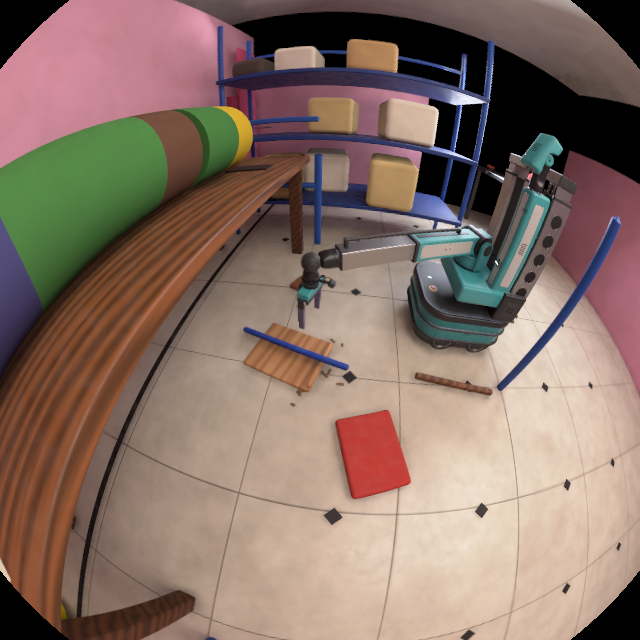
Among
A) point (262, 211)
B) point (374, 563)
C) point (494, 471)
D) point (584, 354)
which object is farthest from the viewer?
point (262, 211)

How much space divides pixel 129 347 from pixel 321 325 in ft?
3.531

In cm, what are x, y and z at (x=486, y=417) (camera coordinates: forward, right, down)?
(93.0, 80.6, 47.2)

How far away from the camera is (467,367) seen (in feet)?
3.733

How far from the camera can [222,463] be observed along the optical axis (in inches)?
31.81

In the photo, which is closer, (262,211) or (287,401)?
(287,401)

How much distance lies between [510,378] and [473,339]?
0.295 m

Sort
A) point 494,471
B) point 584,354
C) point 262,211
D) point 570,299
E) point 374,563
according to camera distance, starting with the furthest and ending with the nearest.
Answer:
point 262,211, point 584,354, point 494,471, point 570,299, point 374,563

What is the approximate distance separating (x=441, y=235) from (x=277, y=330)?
92.2 centimetres

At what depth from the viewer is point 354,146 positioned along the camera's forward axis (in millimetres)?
2187

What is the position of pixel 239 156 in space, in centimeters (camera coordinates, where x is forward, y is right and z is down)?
(105.9, -43.1, -87.5)

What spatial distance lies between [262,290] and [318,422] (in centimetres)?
92.2

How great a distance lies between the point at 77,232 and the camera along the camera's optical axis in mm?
331

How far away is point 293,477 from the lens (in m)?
0.792

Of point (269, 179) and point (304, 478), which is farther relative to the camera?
point (269, 179)

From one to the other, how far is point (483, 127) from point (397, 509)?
2.314 meters

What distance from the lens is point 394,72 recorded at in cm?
99.6

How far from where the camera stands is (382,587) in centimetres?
46.7

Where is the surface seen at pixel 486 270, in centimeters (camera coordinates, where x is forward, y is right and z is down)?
(103.0, 84.7, -25.2)

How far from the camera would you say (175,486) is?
707 millimetres

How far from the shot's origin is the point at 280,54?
1.016 m

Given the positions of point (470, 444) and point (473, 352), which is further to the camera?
point (473, 352)

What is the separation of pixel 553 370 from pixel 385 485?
1383 mm
